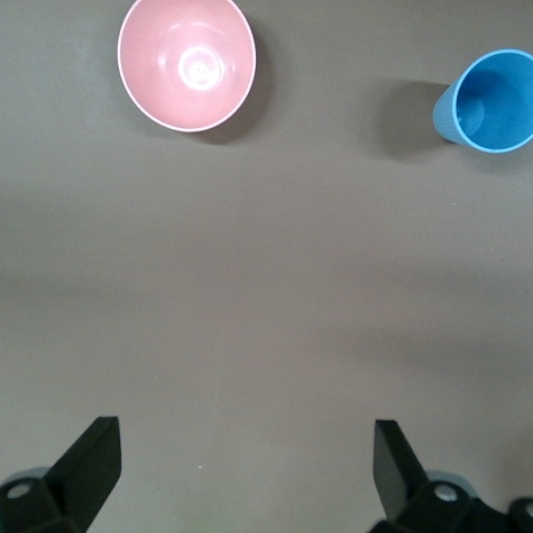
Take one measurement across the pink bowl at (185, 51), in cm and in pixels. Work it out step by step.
True size ≈ 13.4 cm
Edge pixels: (119, 65), (255, 65)
Size in pixels = 255 − 119 = 136 px
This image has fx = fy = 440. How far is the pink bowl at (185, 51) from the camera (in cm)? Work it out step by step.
Depth = focal length × true size / size in pixels = 440 × 13.4 / 136 = 43.4 cm
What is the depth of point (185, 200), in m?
0.505
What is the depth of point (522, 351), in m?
0.530
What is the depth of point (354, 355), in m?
0.542
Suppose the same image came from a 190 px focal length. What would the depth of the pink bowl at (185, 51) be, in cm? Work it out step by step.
Depth = focal length × true size / size in pixels = 190 × 13.4 / 136 = 18.7 cm
